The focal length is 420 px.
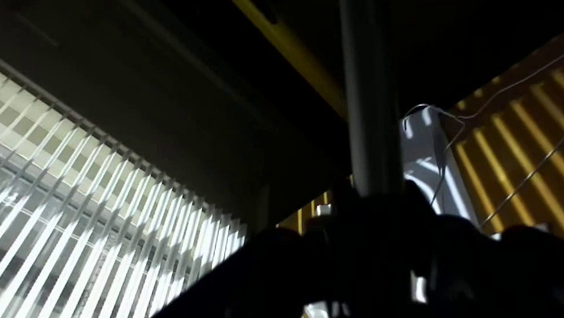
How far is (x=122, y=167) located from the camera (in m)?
0.689

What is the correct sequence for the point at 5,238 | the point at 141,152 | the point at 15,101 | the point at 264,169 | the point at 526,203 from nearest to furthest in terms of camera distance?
the point at 526,203, the point at 5,238, the point at 15,101, the point at 141,152, the point at 264,169

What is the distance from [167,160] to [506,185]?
1.893 ft

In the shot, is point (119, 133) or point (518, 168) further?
point (119, 133)

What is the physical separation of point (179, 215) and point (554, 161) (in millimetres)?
546

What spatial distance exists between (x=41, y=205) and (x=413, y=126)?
524 mm

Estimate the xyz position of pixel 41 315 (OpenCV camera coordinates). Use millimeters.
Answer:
(-265, 173, 481)

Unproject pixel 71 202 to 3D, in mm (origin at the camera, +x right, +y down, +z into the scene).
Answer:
(-294, 61, 605)

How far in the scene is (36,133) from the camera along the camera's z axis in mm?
651

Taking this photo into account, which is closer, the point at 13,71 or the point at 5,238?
the point at 5,238

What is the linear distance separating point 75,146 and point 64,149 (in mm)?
21

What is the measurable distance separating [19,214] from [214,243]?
0.960 ft

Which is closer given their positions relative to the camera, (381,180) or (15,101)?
(381,180)

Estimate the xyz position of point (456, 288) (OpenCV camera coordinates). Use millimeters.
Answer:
(43, 32, 103)

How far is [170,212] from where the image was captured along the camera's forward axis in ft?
2.310

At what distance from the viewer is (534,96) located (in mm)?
510

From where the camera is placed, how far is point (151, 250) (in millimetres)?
640

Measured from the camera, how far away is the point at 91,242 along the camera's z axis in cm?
57.7

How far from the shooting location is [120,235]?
611mm

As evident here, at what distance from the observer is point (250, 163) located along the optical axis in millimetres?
978

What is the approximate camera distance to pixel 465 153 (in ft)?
1.767

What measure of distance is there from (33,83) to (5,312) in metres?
0.371

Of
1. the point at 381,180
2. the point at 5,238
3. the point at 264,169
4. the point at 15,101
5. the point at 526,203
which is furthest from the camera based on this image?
the point at 264,169
